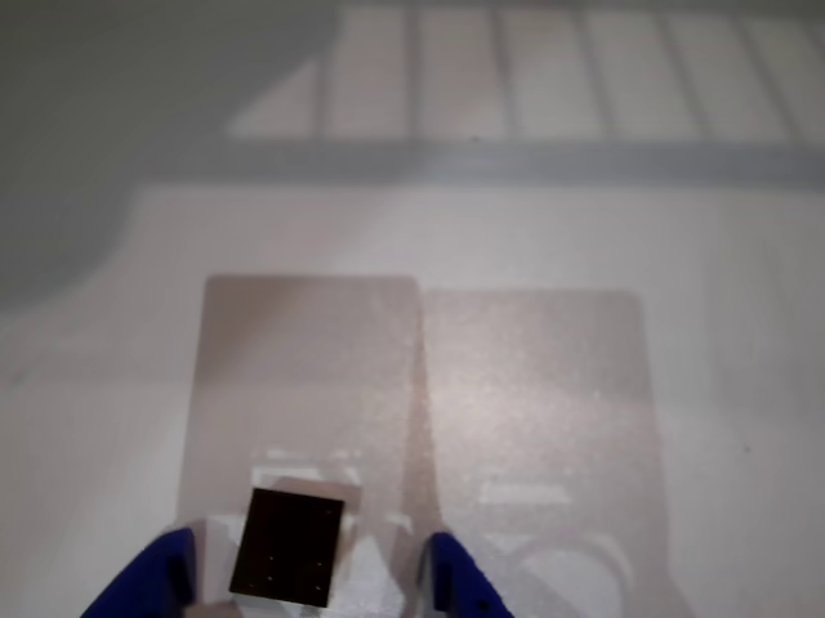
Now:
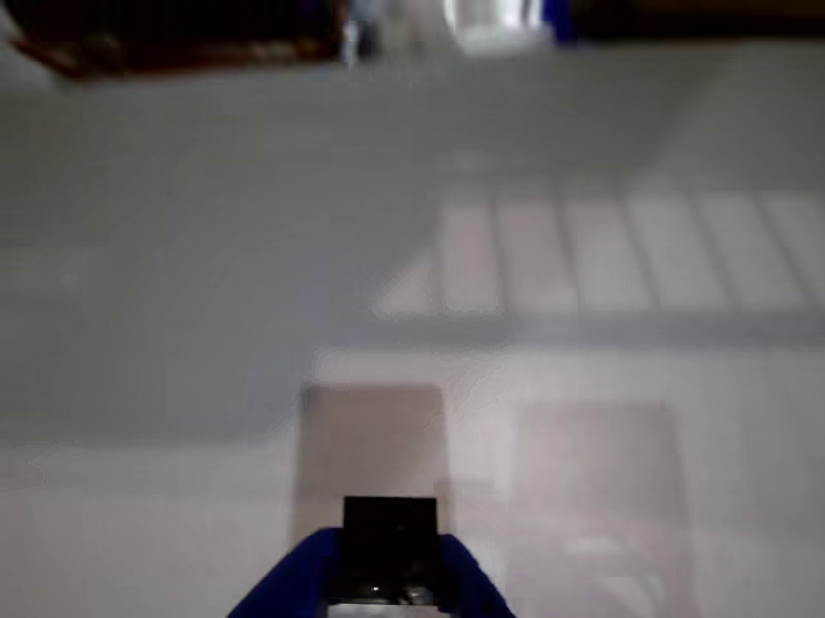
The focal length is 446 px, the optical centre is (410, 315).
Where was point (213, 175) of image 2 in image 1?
out of view
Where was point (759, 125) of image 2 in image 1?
out of view
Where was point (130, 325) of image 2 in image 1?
out of view
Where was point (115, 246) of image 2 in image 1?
out of view
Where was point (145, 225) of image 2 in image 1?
out of view
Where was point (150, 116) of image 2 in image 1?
out of view
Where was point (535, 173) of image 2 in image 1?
out of view
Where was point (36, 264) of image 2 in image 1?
out of view
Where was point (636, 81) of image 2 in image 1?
out of view
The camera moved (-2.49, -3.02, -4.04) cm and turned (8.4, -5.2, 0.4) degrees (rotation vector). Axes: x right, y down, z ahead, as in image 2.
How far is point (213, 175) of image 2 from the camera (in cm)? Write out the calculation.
Same point in image 1: out of view, so can't triangulate
Depth ≈ 22.2 cm
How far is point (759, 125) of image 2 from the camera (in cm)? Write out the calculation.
Same point in image 1: out of view, so can't triangulate
Depth ≈ 21.1 cm
